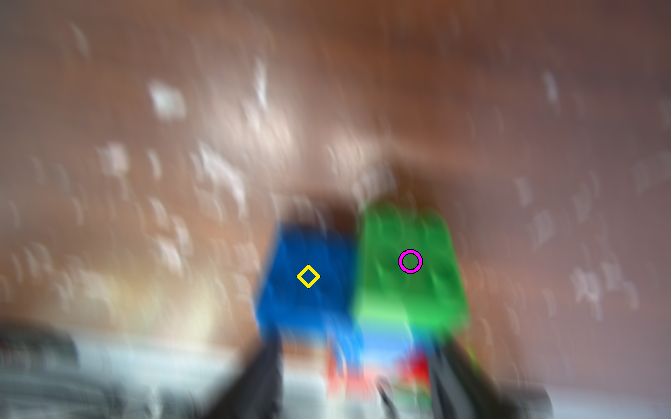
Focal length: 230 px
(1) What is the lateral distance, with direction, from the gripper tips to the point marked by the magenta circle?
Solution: Approximately 0.020m to the right.
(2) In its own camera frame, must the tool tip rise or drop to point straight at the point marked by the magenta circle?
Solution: Up, as the camera sees it.
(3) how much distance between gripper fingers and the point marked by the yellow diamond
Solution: It measures 0.033m.
